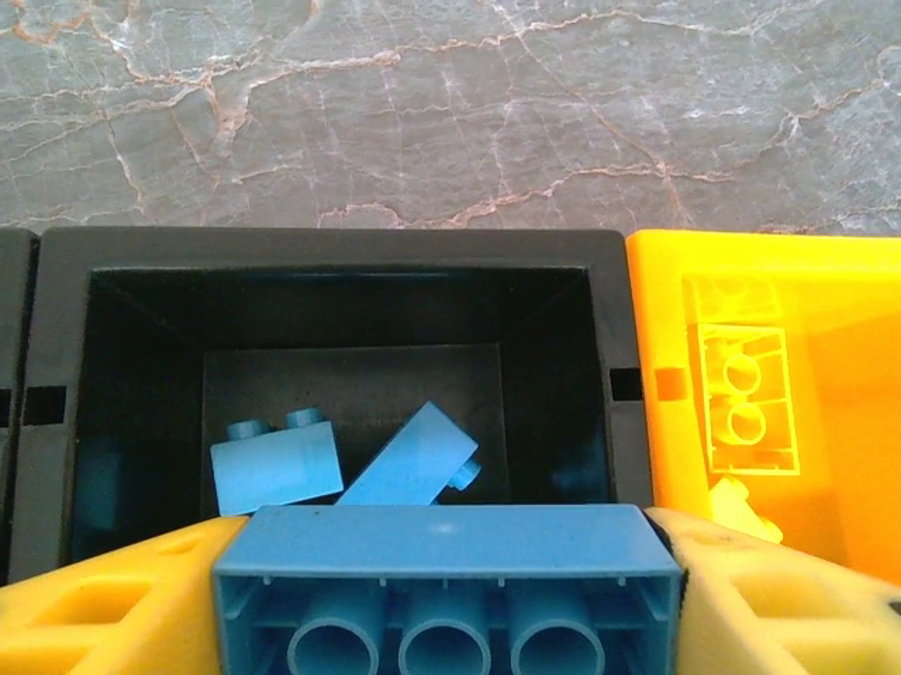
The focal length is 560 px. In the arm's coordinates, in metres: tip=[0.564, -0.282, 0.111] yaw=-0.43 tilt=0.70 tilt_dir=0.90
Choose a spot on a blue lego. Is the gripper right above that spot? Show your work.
Blue lego: at (352, 589)
Going straight down, the gripper lands at: (450, 543)
Gap right in the image: about -0.017 m
Gap up in the image: about -0.003 m
Image right, in the arm's axes = (cos(yaw), sin(yaw)) = (cos(-0.43), sin(-0.43)) = (0.909, -0.417)
Image up, in the arm's axes = (-sin(yaw), cos(yaw)) = (0.417, 0.909)
Move = gap right * image right + gap up * image up = -0.017 * (0.909, -0.417) + (-0.003) * (0.417, 0.909) = (-0.017, 0.004) m
Goal = tip + move = (0.564, -0.282) + (-0.017, 0.004) = (0.547, -0.278) m
Length of the move = sqrt((-0.017)^2 + 0.004^2) = 0.017 m
Lined up (within 0.02 m)? 0.017 < 0.02, so yes
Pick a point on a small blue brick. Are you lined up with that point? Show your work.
Small blue brick: at (427, 457)
Going straight down, the gripper lands at: (450, 543)
Gap right in the image: about 0.004 m
Gap up in the image: about 0.015 m
Image right, in the arm's axes = (cos(yaw), sin(yaw)) = (cos(-0.43), sin(-0.43)) = (0.909, -0.417)
Image up, in the arm's axes = (-sin(yaw), cos(yaw)) = (0.417, 0.909)
Move = gap right * image right + gap up * image up = 0.004 * (0.909, -0.417) + 0.015 * (0.417, 0.909) = (0.010, 0.012) m
Goal = tip + move = (0.564, -0.282) + (0.010, 0.012) = (0.574, -0.270) m
Length of the move = sqrt(0.010^2 + 0.012^2) = 0.016 m
Lined up (within 0.02 m)? 0.016 < 0.02, so yes
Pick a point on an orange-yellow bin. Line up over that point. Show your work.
Orange-yellow bin: at (770, 331)
Going straight down, the gripper lands at: (450, 543)
Gap right in the image: about 0.119 m
Gap up in the image: about 0.056 m
Image right, in the arm's axes = (cos(yaw), sin(yaw)) = (cos(-0.43), sin(-0.43)) = (0.909, -0.417)
Image up, in the arm's axes = (-sin(yaw), cos(yaw)) = (0.417, 0.909)
Move = gap right * image right + gap up * image up = 0.119 * (0.909, -0.417) + 0.056 * (0.417, 0.909) = (0.132, 0.001) m
Goal = tip + move = (0.564, -0.282) + (0.132, 0.001) = (0.696, -0.281) m
Length of the move = sqrt(0.132^2 + 0.001^2) = 0.132 m
Lined up already (within 0.02 m)? 0.132 >= 0.02, so no
